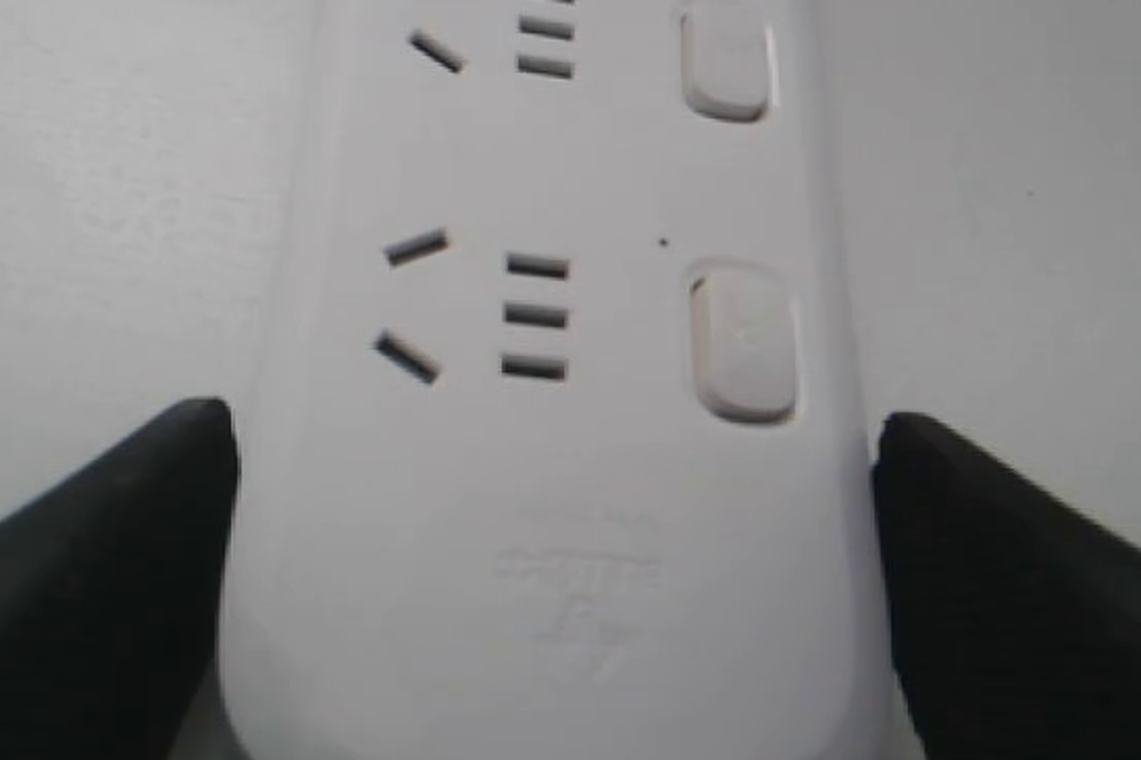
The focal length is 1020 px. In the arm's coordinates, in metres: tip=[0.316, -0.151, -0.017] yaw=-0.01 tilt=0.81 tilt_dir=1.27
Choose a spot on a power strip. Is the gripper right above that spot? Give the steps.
Power strip: pixel (554, 559)
Going straight down, the gripper lands at: (558, 534)
Error right in the image ≈ -0.009 m
Error up in the image ≈ -0.006 m
Image right, in the arm's axes = (cos(yaw), sin(yaw)) = (cos(-0.01), sin(-0.01)) = (1.000, -0.010)
Image up, in the arm's axes = (-sin(yaw), cos(yaw)) = (0.010, 1.000)
Move = error right × image right + error up × image up = -0.009 × (1.000, -0.010) + (-0.006) × (0.010, 1.000) = (-0.009, -0.006) m
New position = tip + move = (0.316, -0.151) + (-0.009, -0.006) = (0.307, -0.157) m
Length of the move = √((-0.009)² + (-0.006)²) = 0.011 m
Lined up (within 0.02 m)? 0.011 < 0.02, so yes
